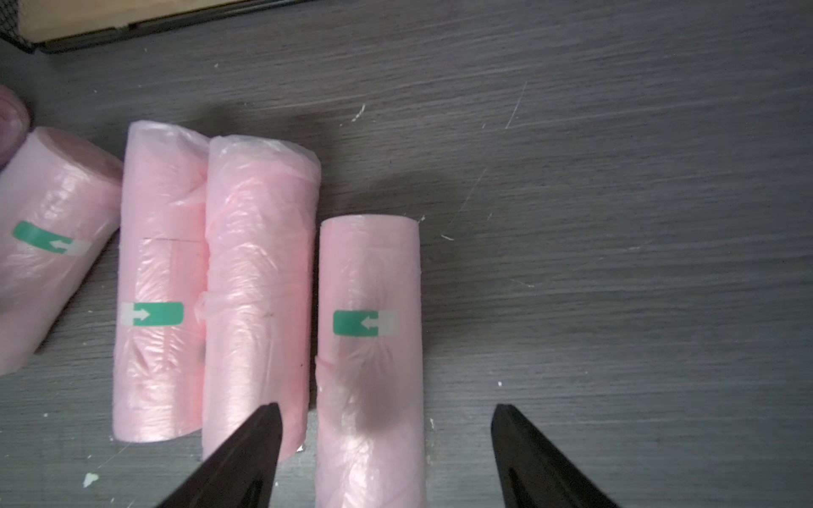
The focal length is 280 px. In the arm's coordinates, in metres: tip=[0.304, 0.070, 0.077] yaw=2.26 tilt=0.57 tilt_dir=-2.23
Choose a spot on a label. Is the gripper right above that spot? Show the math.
Label: at (354, 323)
Where the gripper would land: (399, 397)
Error right in the image ~ -0.019 m
Error up in the image ~ 0.027 m
Image right, in the arm's axes = (cos(yaw), sin(yaw)) = (cos(2.26), sin(2.26)) = (-0.636, 0.772)
Image up, in the arm's axes = (-sin(yaw), cos(yaw)) = (-0.772, -0.636)
Move = error right * image right + error up * image up = -0.019 * (-0.636, 0.772) + 0.027 * (-0.772, -0.636) = (-0.009, -0.032) m
New position = tip + move = (0.304, 0.070) + (-0.009, -0.032) = (0.295, 0.038) m
Length of the move = sqrt((-0.009)**2 + (-0.032)**2) = 0.033 m
Lined up (within 0.02 m)? 0.033 >= 0.02, so no
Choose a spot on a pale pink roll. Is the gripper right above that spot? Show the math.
Pale pink roll: at (371, 459)
Where the gripper would land: (399, 397)
Error right in the image ~ -0.011 m
Error up in the image ~ -0.023 m
Image right, in the arm's axes = (cos(yaw), sin(yaw)) = (cos(2.26), sin(2.26)) = (-0.636, 0.772)
Image up, in the arm's axes = (-sin(yaw), cos(yaw)) = (-0.772, -0.636)
Move = error right * image right + error up * image up = -0.011 * (-0.636, 0.772) + (-0.023) * (-0.772, -0.636) = (0.025, 0.006) m
New position = tip + move = (0.304, 0.070) + (0.025, 0.006) = (0.329, 0.076) m
Length of the move = sqrt(0.025**2 + 0.006**2) = 0.026 m
Lined up (within 0.02 m)? 0.026 >= 0.02, so no
